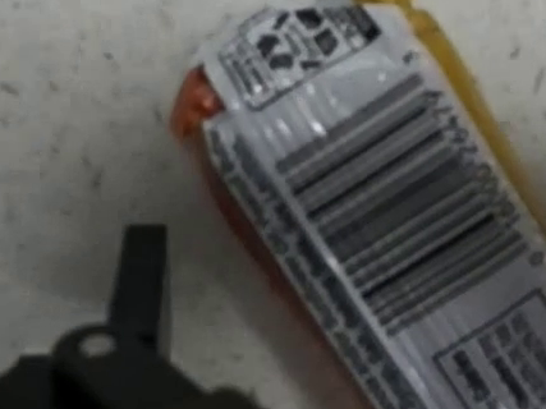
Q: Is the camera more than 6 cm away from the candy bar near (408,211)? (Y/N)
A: Y
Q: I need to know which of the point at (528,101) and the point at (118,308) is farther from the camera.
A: the point at (528,101)
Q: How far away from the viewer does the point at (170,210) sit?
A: around 16.6 cm
